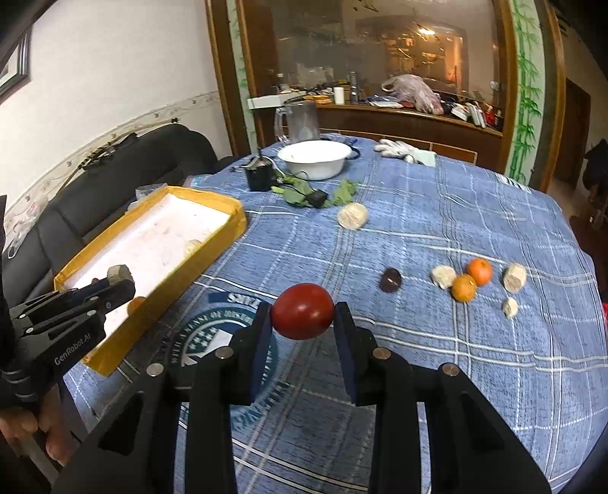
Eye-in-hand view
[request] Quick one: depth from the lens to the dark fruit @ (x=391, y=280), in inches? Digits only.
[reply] 9.3
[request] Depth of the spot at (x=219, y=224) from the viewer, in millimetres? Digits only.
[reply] 372
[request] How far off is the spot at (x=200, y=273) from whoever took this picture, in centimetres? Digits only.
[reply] 28.9
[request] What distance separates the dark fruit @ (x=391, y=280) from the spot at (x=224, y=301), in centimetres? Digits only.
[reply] 18.8
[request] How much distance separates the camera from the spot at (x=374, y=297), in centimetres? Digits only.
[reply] 24.0
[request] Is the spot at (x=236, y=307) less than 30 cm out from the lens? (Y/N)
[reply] Y.
